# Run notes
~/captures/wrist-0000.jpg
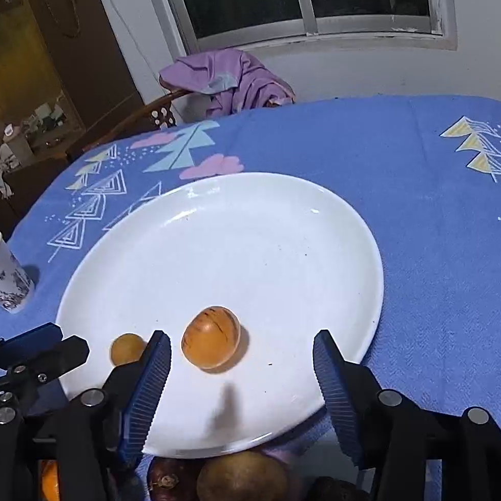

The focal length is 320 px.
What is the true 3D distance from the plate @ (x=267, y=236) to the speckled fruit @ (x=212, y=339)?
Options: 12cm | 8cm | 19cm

12cm

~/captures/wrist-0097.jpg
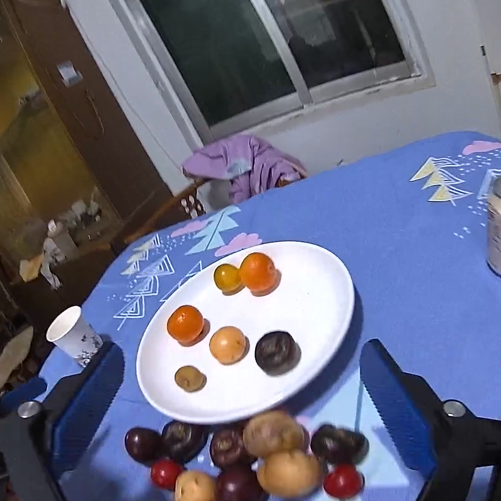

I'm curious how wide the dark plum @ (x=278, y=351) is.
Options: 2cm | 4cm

4cm

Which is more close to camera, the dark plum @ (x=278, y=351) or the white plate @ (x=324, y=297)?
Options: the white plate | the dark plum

the dark plum

